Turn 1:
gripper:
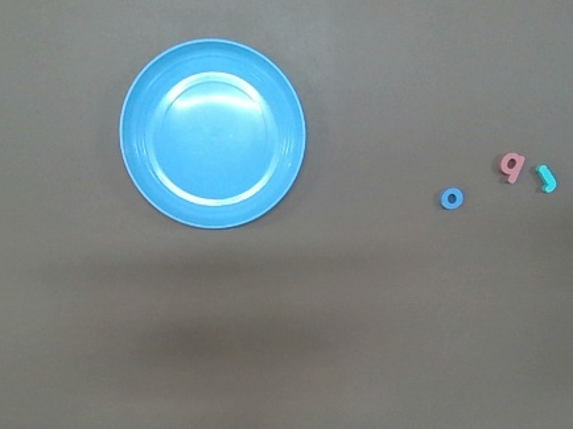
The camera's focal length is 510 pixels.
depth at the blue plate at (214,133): 566 mm
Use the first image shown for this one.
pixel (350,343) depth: 621 mm
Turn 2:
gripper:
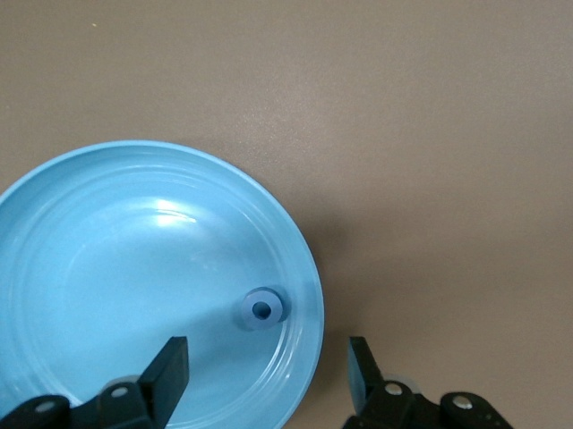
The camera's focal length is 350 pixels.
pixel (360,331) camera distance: 223 mm
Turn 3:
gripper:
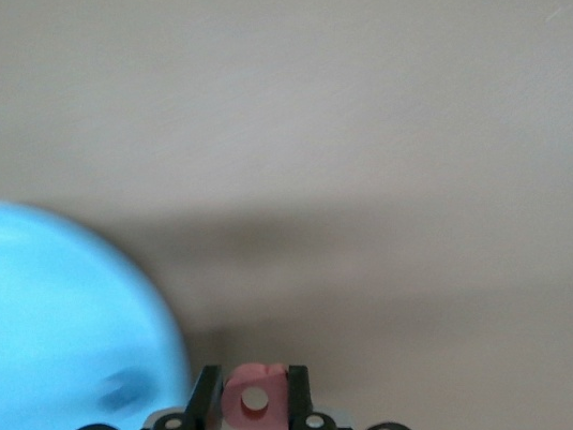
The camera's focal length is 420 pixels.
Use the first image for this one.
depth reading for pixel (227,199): 575 mm
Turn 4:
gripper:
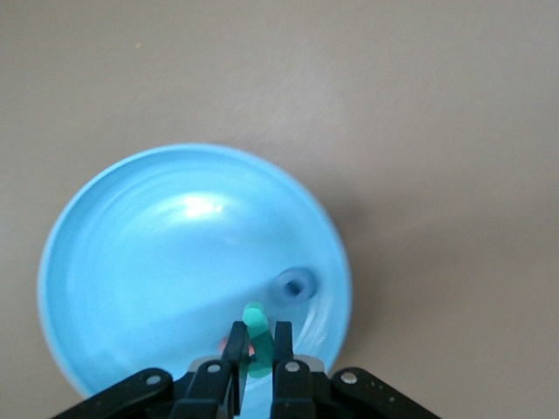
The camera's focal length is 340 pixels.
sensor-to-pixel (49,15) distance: 218 mm
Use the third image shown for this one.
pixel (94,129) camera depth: 216 mm
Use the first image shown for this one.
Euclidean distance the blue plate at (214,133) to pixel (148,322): 234 mm
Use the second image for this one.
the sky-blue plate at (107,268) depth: 203 mm
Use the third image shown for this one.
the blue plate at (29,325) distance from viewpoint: 214 mm
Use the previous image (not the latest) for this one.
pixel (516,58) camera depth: 239 mm
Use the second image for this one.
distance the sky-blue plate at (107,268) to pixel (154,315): 39 mm
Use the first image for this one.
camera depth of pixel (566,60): 599 mm
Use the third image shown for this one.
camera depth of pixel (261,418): 137 mm
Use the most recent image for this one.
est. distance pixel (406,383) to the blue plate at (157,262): 201 mm
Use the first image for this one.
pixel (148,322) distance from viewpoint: 593 mm
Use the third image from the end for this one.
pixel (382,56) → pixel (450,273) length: 143 mm
